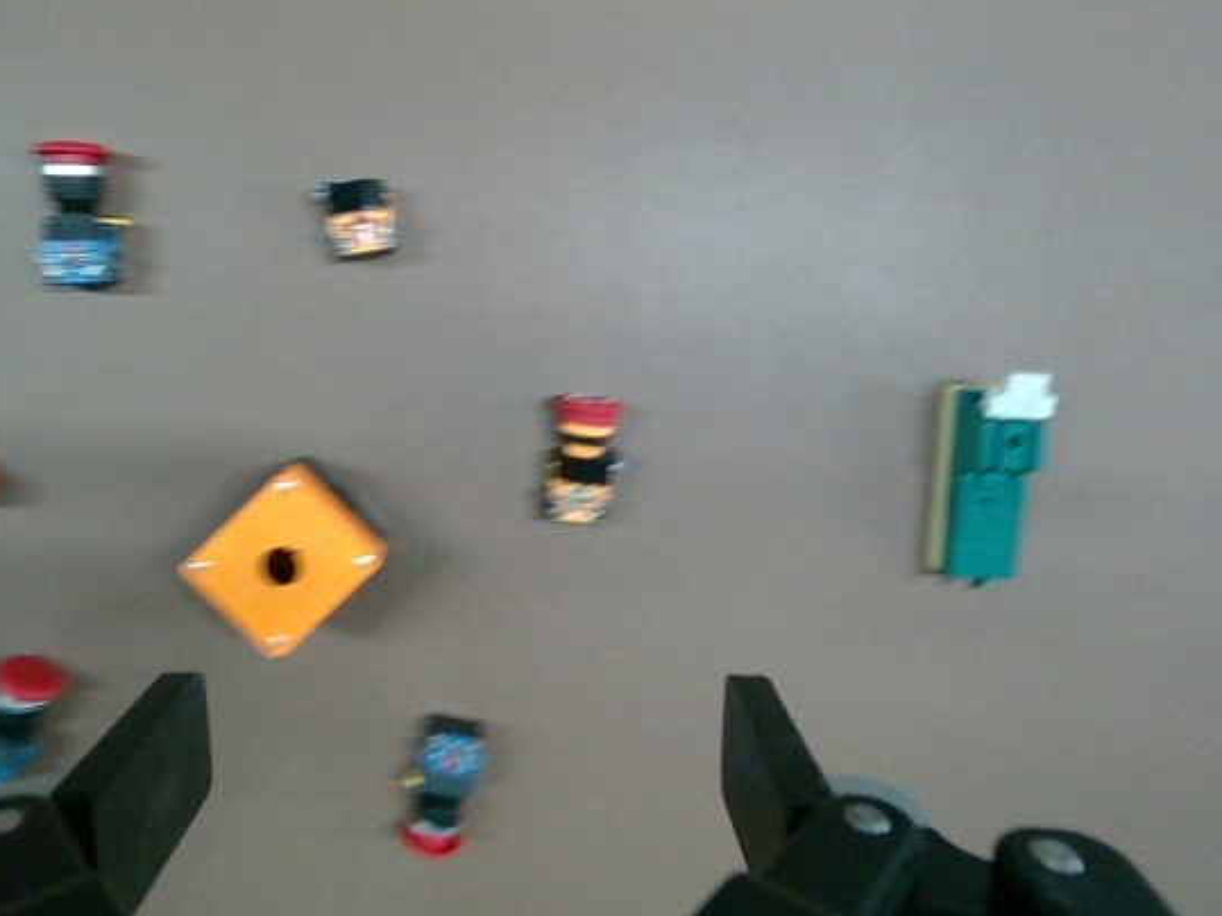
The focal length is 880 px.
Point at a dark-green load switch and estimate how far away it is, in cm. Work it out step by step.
Pixel: (989, 427)
Edge pixels: (972, 581), (1000, 385)
Size in pixels = √((1000 − 972)² + (581 − 385)²) = 198 px
Real size ≈ 12.5 cm
Distance = focal length × real size ÷ size in pixels = 880 × 12.5 ÷ 198 = 55.6 cm
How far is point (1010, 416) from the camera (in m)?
0.517
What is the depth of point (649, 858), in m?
0.578
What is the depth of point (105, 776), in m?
0.115
